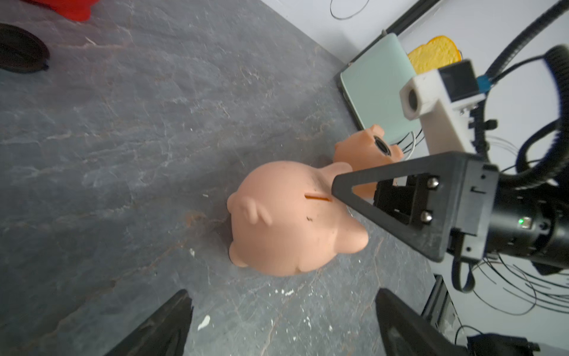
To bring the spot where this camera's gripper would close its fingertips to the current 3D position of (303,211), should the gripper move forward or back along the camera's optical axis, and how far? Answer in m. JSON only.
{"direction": "forward", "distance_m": 0.053}

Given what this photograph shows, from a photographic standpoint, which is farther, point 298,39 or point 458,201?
point 298,39

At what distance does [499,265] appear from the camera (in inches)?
20.49

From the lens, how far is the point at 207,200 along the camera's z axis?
203 millimetres

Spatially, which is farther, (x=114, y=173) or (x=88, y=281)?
(x=114, y=173)

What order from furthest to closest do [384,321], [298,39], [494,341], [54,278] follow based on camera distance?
[298,39], [494,341], [54,278], [384,321]

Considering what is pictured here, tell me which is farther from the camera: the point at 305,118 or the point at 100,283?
the point at 305,118

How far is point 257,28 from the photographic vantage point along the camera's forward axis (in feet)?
1.270

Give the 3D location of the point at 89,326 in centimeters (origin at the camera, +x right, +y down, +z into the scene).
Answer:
(-12.2, 8.6, 12.5)

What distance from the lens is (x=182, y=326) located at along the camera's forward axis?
0.086 metres

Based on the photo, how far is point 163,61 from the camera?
0.225 meters

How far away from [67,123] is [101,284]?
0.379ft

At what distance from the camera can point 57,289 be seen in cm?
12.1

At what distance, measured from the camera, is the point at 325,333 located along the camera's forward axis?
24.5 centimetres

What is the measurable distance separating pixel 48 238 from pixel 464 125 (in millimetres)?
316

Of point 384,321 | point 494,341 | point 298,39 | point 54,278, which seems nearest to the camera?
point 384,321

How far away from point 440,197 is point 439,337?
90 mm

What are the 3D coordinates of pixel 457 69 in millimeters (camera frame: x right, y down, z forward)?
(142, -85, 162)

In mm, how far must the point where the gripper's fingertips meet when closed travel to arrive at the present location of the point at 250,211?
66

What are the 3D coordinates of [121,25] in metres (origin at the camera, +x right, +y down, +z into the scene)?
(-0.167, -0.151, 0.207)

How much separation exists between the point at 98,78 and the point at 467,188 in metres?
0.300

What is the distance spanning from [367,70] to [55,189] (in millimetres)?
591

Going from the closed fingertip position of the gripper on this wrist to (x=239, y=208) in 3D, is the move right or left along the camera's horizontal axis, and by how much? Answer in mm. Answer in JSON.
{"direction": "left", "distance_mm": 35}

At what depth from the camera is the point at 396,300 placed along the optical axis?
0.081m

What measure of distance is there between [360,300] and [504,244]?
217 mm

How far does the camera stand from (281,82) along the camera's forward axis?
381mm

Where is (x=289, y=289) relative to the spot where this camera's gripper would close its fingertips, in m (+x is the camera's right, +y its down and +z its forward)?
(0.007, 0.068, 0.137)
